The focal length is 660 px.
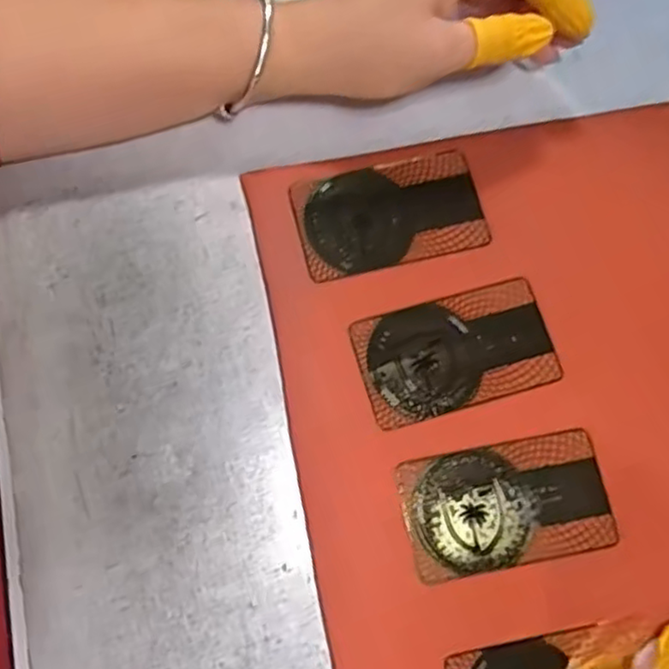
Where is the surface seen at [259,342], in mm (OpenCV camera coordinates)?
(-34, 3, 297)

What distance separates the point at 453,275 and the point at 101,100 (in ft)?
0.572

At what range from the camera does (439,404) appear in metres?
0.295

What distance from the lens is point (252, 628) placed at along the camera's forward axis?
10.91 inches

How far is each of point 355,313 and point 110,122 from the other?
0.139 meters

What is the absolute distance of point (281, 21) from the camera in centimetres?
27.1

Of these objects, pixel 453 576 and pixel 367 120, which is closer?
pixel 453 576

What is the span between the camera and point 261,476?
28.8 cm

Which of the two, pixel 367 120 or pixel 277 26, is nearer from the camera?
pixel 277 26

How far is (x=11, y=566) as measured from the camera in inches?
10.53

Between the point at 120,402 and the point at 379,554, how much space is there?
12.6cm

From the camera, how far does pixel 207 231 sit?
0.302 meters

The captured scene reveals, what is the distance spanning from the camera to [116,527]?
0.274 m

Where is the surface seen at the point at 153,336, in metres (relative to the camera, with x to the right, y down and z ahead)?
(-0.081, 0.001, 0.289)

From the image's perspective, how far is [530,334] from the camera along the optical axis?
30.8 cm

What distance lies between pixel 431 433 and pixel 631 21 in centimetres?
24.3

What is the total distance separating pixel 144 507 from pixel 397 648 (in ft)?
0.380

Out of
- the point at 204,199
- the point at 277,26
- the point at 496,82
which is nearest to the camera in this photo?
the point at 277,26

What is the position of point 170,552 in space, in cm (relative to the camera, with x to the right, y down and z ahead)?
(-6.9, 9.1, 27.7)

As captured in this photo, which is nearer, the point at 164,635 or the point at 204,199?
the point at 164,635

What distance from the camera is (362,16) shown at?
0.872 ft

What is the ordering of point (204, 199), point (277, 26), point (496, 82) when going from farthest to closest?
point (496, 82), point (204, 199), point (277, 26)

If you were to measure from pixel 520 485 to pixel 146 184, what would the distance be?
213mm
